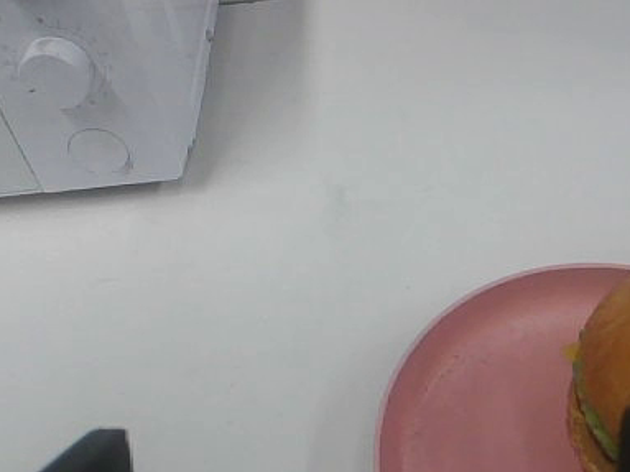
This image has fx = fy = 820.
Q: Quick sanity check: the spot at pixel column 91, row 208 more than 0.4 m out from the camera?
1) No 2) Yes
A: 2)
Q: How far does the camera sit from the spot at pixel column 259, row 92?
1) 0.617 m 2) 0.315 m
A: 1)
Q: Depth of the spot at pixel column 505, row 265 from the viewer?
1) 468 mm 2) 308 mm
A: 1)
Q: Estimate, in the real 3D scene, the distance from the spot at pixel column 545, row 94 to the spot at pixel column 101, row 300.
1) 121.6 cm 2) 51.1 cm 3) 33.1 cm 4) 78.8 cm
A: 3)
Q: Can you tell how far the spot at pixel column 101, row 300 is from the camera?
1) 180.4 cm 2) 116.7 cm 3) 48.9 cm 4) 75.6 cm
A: 3)
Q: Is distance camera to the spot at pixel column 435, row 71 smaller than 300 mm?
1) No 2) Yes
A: 1)
